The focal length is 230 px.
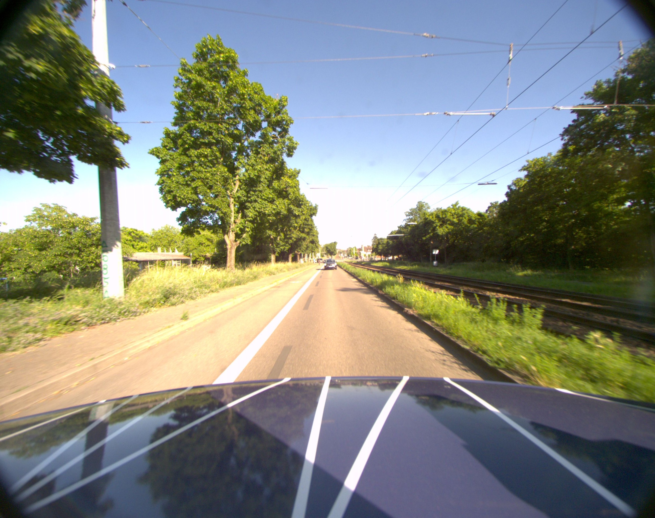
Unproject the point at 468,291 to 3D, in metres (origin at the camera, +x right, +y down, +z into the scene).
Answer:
(6.68, 1.41, 10.97)

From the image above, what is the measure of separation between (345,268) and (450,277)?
14954mm

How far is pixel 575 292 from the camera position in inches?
367

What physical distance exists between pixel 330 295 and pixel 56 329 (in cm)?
817

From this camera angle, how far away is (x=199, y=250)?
4503 centimetres

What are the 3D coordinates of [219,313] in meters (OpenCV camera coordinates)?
(-3.50, 1.65, 7.36)

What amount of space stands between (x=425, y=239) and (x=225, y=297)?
4123 centimetres

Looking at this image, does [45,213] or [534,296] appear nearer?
[534,296]

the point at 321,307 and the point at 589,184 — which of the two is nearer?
the point at 321,307

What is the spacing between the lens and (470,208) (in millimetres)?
41838

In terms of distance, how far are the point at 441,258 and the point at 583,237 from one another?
25.2m

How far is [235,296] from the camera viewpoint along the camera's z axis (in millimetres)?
10263

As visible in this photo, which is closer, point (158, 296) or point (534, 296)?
point (158, 296)

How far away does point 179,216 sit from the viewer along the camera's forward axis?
1809cm

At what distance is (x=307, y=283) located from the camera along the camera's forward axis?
15674mm

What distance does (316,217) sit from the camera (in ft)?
120

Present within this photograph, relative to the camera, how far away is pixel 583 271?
839 inches

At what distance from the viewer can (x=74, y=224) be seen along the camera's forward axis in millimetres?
23641

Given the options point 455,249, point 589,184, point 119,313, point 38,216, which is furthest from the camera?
point 455,249

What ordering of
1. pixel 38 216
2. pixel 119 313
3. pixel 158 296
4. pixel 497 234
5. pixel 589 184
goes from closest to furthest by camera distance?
pixel 119 313
pixel 158 296
pixel 589 184
pixel 38 216
pixel 497 234

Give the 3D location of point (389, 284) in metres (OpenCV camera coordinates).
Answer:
(2.84, 1.05, 10.77)

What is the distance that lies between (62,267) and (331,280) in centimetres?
2836

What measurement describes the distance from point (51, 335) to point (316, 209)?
33485 millimetres
